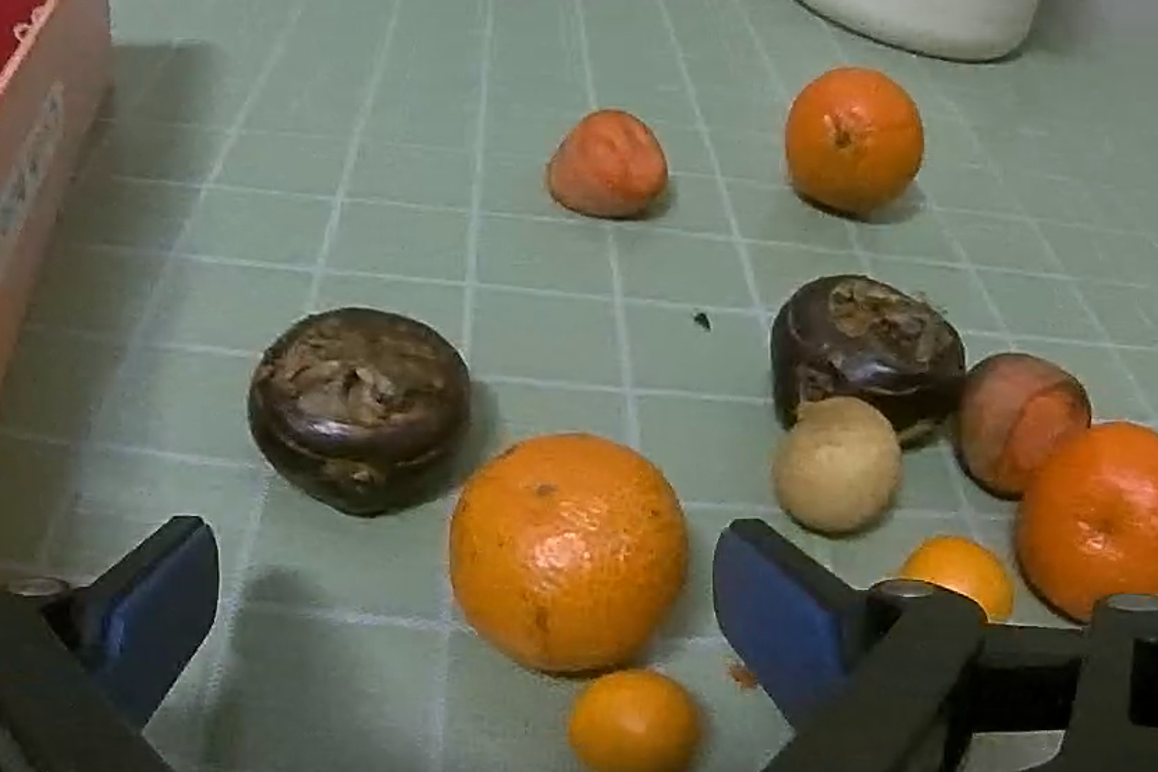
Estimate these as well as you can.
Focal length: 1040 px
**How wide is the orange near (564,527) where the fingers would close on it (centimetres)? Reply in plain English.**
That'd be about 3.7 centimetres.

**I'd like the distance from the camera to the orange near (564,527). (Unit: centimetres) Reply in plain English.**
Depth: 15.4 centimetres.

